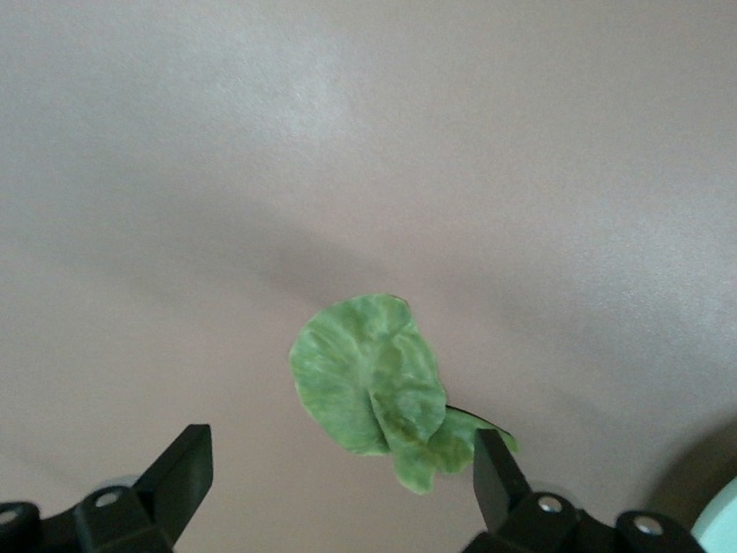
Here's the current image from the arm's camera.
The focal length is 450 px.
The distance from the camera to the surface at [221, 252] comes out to 10 in.
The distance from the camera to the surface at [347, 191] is 10 in.
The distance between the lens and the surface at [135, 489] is 4 in.
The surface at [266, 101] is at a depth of 9 in.
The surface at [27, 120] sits 10 in from the camera.
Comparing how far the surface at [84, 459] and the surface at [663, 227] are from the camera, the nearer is the surface at [663, 227].
